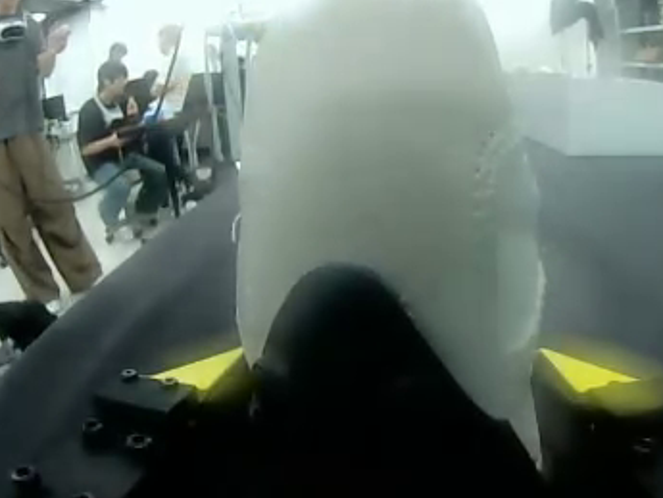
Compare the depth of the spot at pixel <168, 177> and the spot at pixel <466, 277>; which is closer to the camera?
The spot at pixel <466, 277> is the nearer one.

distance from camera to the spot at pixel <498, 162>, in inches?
Looks like 2.9 inches.

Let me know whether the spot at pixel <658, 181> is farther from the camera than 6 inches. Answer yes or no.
yes

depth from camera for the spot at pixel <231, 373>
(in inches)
Looks like 3.8 inches.

